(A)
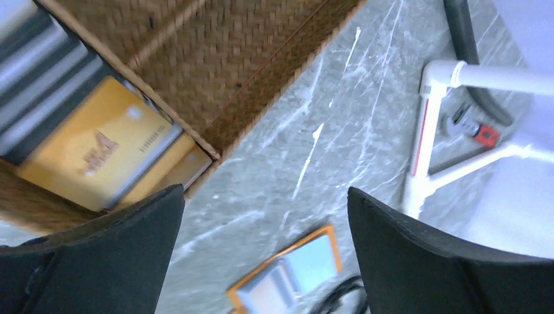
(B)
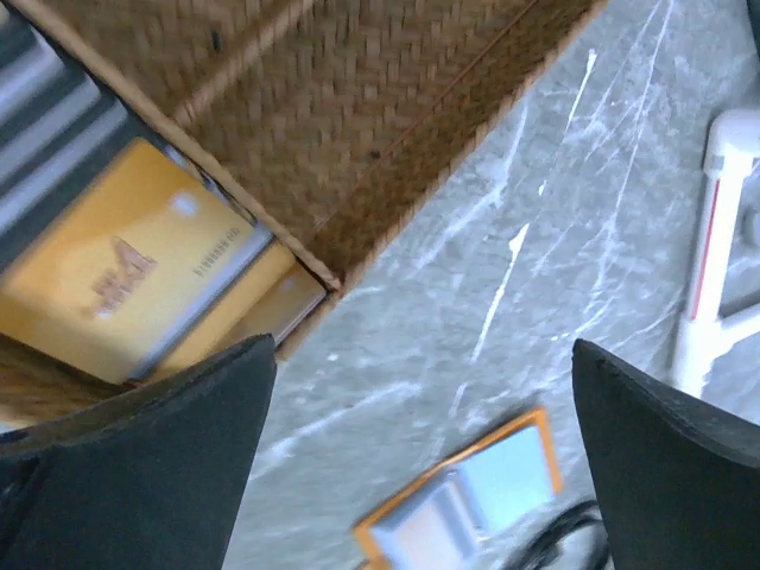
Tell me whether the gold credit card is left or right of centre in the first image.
left
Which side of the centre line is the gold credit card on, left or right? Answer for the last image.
left
